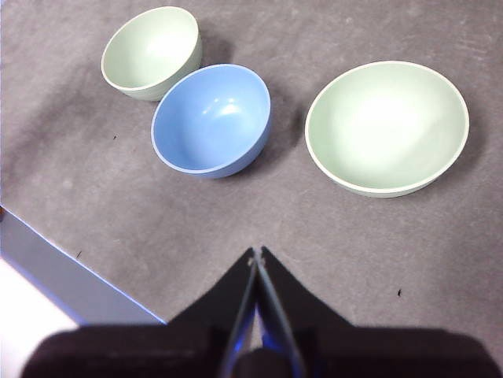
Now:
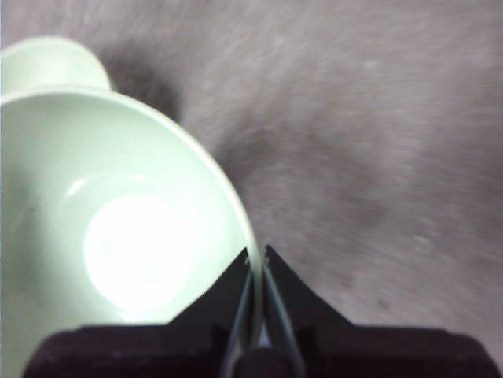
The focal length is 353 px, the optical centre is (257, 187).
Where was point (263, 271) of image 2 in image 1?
on the gripper
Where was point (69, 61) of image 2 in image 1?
[173, 21]
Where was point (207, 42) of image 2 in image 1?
[251, 16]
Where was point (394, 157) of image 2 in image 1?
[357, 64]
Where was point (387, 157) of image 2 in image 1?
[353, 65]
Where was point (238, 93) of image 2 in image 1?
[268, 40]
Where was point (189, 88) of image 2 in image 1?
[239, 40]
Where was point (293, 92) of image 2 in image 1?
[301, 37]
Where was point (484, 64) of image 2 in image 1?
[413, 14]
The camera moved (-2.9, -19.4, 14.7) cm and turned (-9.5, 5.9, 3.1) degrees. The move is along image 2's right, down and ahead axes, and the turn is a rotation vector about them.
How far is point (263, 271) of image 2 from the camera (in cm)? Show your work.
In image 1: it moves with the camera, so can't triangulate
Estimated depth ~ 11.1 cm
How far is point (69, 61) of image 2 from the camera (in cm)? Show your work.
In image 1: (173, 21)
Lens distortion: small
Without the rotation = (173, 21) rotated by (9.5, -5.9, -3.1) degrees = (111, -58)
Parallax in y = -58 - 61 = -119 px
Pixels from centre = -58 - 187 = -245 px
Depth = (focal length * move down - pixels from centre * move ahead) / parallax = (353 * (-19.4) - (-245) * 14.7) / (-119) = (-6848.2 - (-3601.5)) / (-119) = -3246.7 / (-119) = 27.3 cm
